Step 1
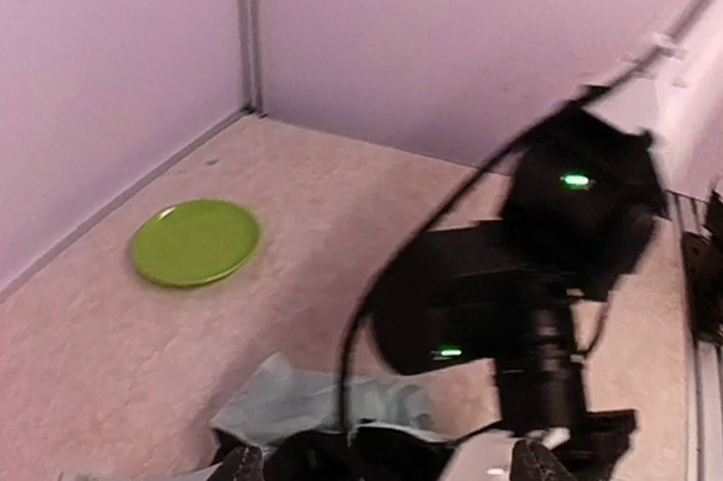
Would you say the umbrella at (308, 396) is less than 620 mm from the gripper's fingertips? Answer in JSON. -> {"value": true}
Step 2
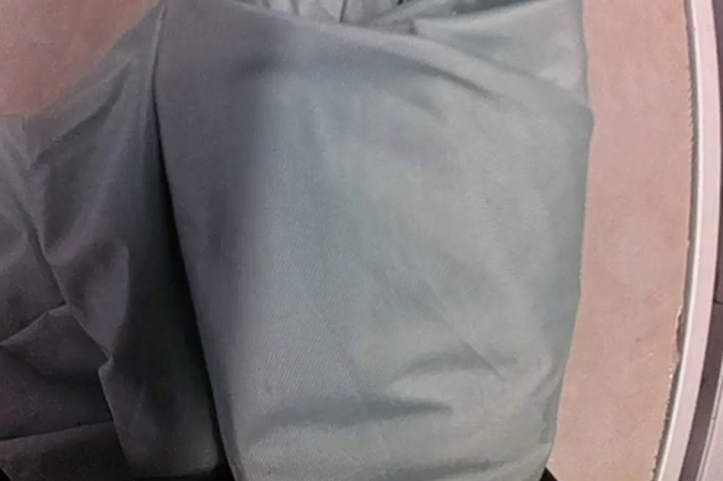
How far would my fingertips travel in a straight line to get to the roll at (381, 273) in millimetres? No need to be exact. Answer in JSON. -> {"value_mm": 50}
